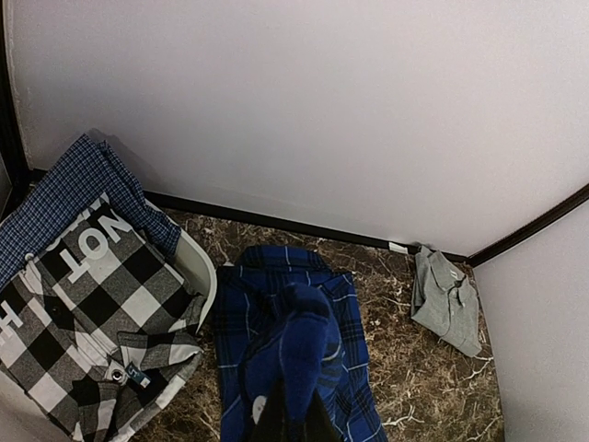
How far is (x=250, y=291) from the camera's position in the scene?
470 mm

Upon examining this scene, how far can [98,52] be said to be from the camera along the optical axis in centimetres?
28.3

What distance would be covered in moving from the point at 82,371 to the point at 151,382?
8.6cm

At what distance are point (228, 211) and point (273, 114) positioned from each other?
0.22 metres

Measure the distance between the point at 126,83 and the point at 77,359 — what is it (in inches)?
13.04

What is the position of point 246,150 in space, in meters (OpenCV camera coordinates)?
(-0.059, -0.105, 0.454)

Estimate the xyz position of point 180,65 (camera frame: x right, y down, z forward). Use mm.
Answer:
(-122, -180, 321)

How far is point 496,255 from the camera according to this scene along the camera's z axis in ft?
2.77

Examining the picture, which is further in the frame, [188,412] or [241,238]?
[241,238]

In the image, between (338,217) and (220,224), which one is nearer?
(220,224)

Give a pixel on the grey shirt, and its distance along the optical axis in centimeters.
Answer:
(446, 299), 66.2 centimeters

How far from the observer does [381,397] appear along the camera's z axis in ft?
1.63

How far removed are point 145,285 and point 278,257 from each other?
0.748ft

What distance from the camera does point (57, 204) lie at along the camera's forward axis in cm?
30.6

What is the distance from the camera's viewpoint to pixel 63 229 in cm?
31.5

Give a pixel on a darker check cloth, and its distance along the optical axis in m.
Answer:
(64, 189), 0.311 m

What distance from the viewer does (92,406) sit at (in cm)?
26.2

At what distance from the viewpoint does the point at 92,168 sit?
0.33 metres

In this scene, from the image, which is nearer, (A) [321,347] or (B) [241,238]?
(A) [321,347]
